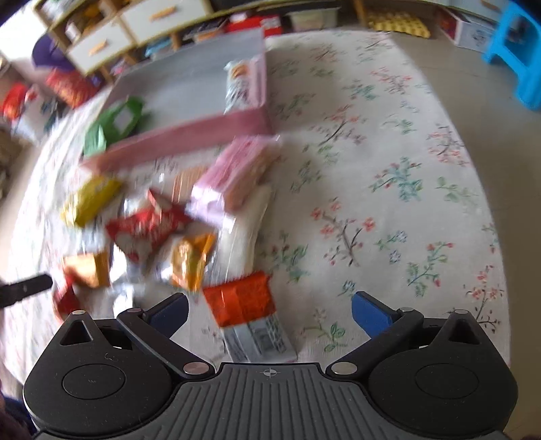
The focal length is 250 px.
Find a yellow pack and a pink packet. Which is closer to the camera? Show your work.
Yellow pack: at (83, 205), depth ≈ 22.5 cm
Pink packet: at (222, 190), depth ≈ 18.6 cm
Comparison: 18.6 < 22.5
Answer: pink packet
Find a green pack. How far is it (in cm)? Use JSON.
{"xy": [117, 121], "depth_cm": 25.2}
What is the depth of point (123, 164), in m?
0.27
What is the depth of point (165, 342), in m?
0.07
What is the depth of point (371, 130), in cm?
22.2
